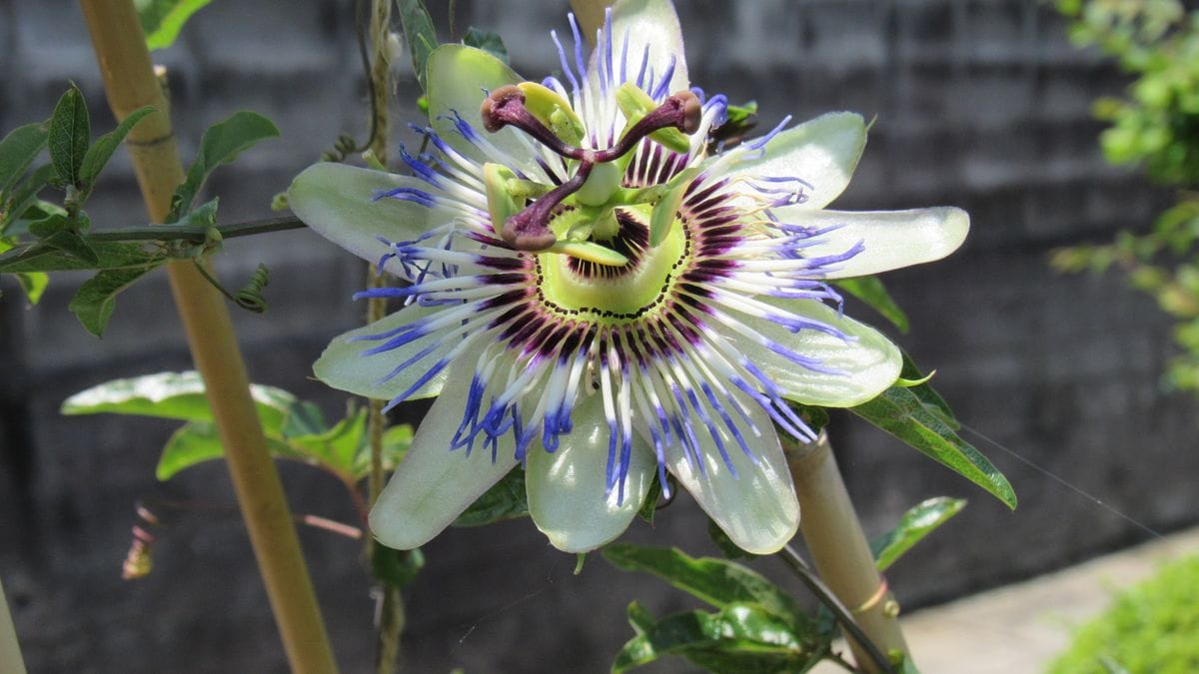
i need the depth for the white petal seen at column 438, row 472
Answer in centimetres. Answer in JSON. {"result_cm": 21.7}
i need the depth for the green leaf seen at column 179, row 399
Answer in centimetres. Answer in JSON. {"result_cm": 30.2}
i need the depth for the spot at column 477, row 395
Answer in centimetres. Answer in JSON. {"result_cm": 21.5}
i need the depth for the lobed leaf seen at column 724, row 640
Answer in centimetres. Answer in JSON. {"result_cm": 26.8}
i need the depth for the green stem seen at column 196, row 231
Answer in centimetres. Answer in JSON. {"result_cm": 22.1}
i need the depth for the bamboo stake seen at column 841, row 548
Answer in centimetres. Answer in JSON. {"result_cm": 25.5}
